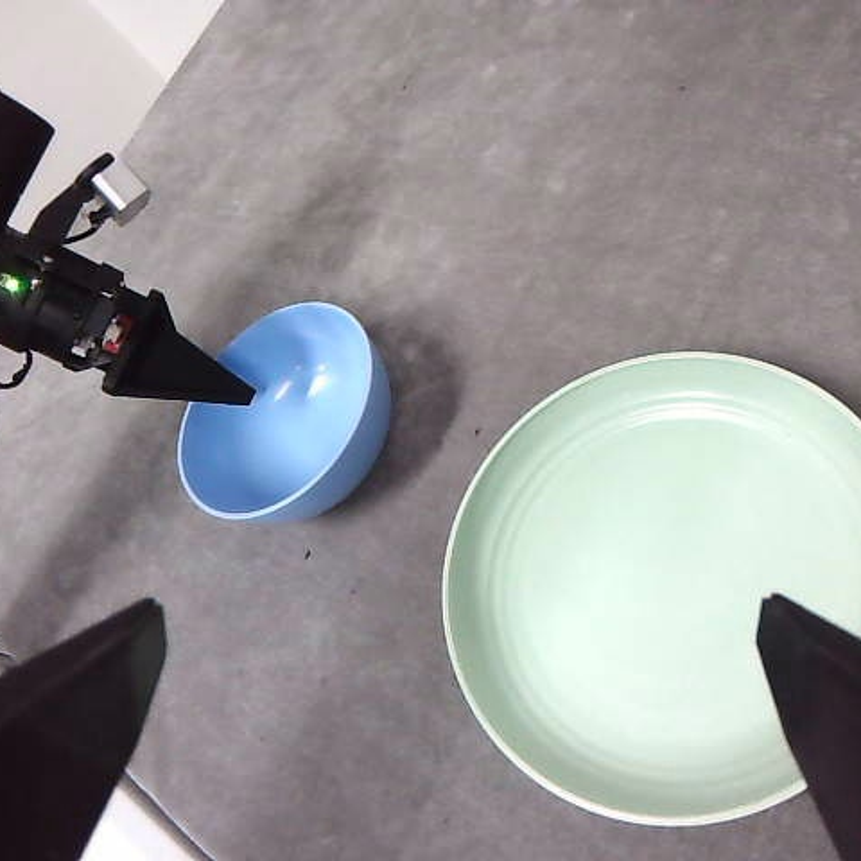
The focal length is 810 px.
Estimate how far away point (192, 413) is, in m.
0.488
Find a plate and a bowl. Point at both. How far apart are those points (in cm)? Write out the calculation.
Plate: pixel (680, 574), depth ≈ 35.3 cm
Bowl: pixel (289, 440), depth ≈ 50.2 cm
Difference in the image plane ≈ 21.0 cm
Depth difference = 50.2 - 35.3 = 14.9 cm
Straight-line distance = sqrt(difference in the image plane^2 + depth difference^2) = sqrt(21.0^2 + 14.9^2) = 25.7 cm
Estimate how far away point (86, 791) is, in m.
0.102
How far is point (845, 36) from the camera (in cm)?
44.2
